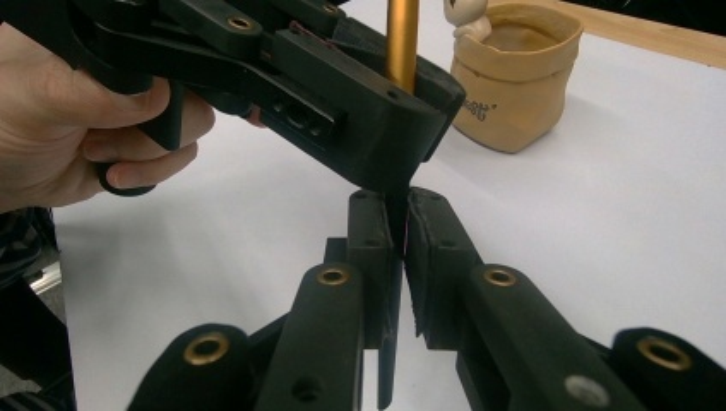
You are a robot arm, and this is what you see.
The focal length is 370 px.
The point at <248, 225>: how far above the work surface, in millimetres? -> 0
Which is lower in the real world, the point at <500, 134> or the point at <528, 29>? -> point at <500, 134>
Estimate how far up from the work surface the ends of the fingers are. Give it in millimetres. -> 101
